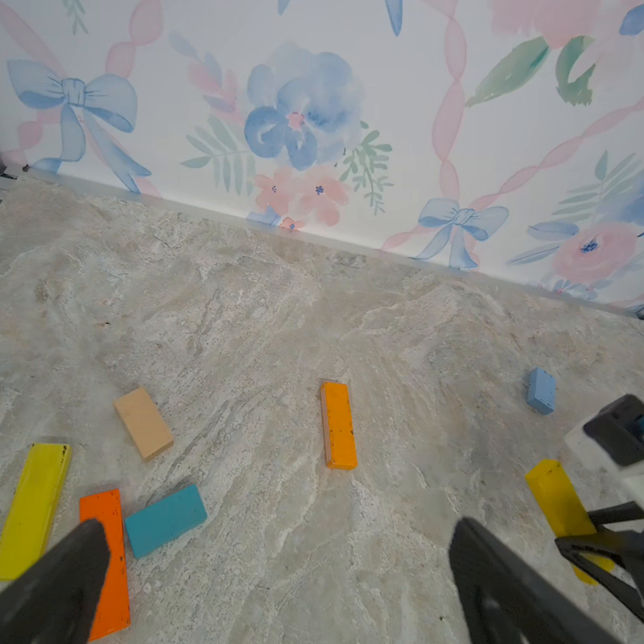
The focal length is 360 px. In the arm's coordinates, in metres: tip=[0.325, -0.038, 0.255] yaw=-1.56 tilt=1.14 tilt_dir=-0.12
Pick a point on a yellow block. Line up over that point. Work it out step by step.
Yellow block: pixel (36, 497)
Going straight down, the gripper lands at: (196, 592)
Error right in the image ≈ -0.129 m
Error up in the image ≈ 0.053 m
Image right, in the arm's axes = (cos(yaw), sin(yaw)) = (cos(-1.56), sin(-1.56)) = (0.011, -1.000)
Image up, in the arm's axes = (-sin(yaw), cos(yaw)) = (1.000, 0.011)
Move = error right × image right + error up × image up = -0.129 × (0.011, -1.000) + 0.053 × (1.000, 0.011) = (0.052, 0.130) m
New position = tip + move = (0.325, -0.038) + (0.052, 0.130) = (0.377, 0.092) m
Length of the move = √(0.052² + 0.130²) = 0.140 m
Lined up to begin with (within 0.02 m)? 0.140 ≥ 0.02, so no
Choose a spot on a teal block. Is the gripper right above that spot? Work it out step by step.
Teal block: pixel (154, 526)
Going straight down, the gripper lands at: (196, 592)
Error right in the image ≈ -0.040 m
Error up in the image ≈ 0.038 m
Image right, in the arm's axes = (cos(yaw), sin(yaw)) = (cos(-1.56), sin(-1.56)) = (0.011, -1.000)
Image up, in the arm's axes = (-sin(yaw), cos(yaw)) = (1.000, 0.011)
Move = error right × image right + error up × image up = -0.040 × (0.011, -1.000) + 0.038 × (1.000, 0.011) = (0.038, 0.040) m
New position = tip + move = (0.325, -0.038) + (0.038, 0.040) = (0.363, 0.002) m
Length of the move = √(0.038² + 0.040²) = 0.055 m
Lined up (within 0.02 m)? 0.055 ≥ 0.02, so no
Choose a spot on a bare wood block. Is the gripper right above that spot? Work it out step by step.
Bare wood block: pixel (136, 408)
Going straight down, the gripper lands at: (196, 592)
Error right in the image ≈ -0.074 m
Error up in the image ≈ 0.129 m
Image right, in the arm's axes = (cos(yaw), sin(yaw)) = (cos(-1.56), sin(-1.56)) = (0.011, -1.000)
Image up, in the arm's axes = (-sin(yaw), cos(yaw)) = (1.000, 0.011)
Move = error right × image right + error up × image up = -0.074 × (0.011, -1.000) + 0.129 × (1.000, 0.011) = (0.128, 0.075) m
New position = tip + move = (0.325, -0.038) + (0.128, 0.075) = (0.453, 0.037) m
Length of the move = √(0.128² + 0.075²) = 0.148 m
Lined up (within 0.02 m)? 0.148 ≥ 0.02, so no
